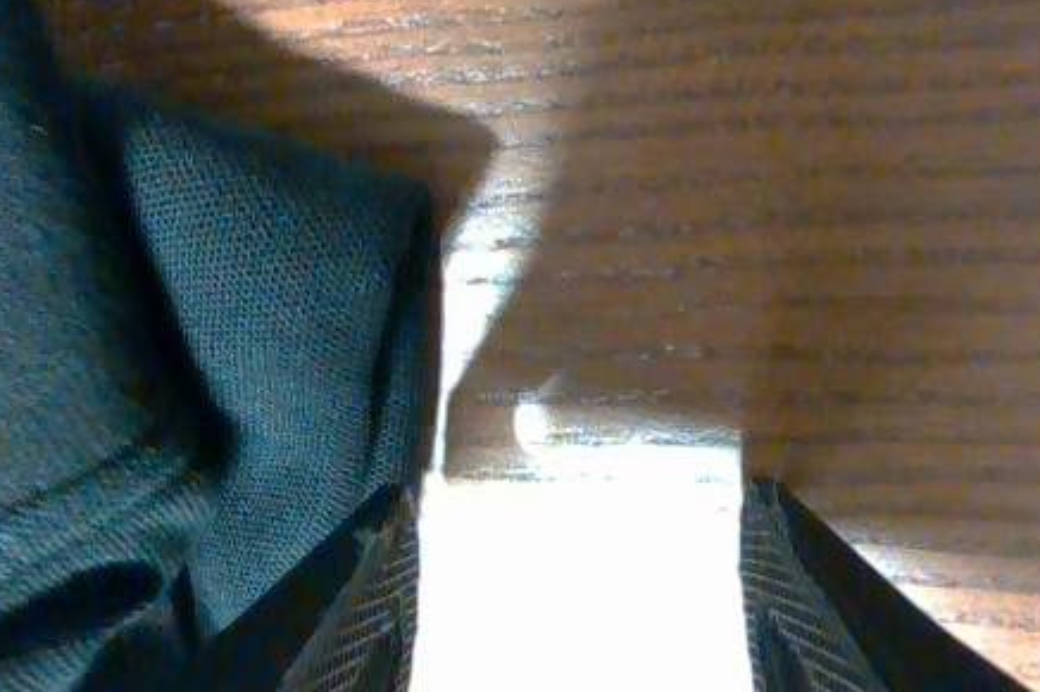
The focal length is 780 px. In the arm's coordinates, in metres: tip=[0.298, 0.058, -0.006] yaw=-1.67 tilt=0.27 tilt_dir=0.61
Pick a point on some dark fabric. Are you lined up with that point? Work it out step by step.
Dark fabric: pixel (122, 298)
Spot straight below the gripper: (583, 507)
Offset right in the picture ≈ -0.055 m
Offset up in the picture ≈ 0.030 m
Picture right, in the arm's axes = (cos(yaw), sin(yaw)) = (cos(-1.67), sin(-1.67)) = (-0.099, -0.995)
Picture up, in the arm's axes = (-sin(yaw), cos(yaw)) = (0.995, -0.099)
Move = offset right × picture right + offset up × picture up = -0.055 × (-0.099, -0.995) + 0.030 × (0.995, -0.099) = (0.035, 0.052) m
New position = tip + move = (0.298, 0.058) + (0.035, 0.052) = (0.333, 0.110) m
Distance to move = √(0.035² + 0.052²) = 0.063 m
Lined up (within 0.02 m)? 0.063 ≥ 0.02, so no
